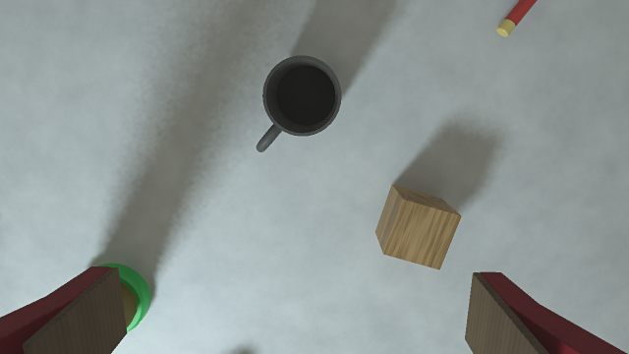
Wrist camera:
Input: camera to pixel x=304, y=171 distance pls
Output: 422 mm.
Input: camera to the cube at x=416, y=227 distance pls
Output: 369 mm.
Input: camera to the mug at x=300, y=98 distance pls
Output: 399 mm.
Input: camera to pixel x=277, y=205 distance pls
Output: 432 mm.
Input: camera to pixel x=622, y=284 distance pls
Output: 444 mm.
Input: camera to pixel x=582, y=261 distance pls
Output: 439 mm.
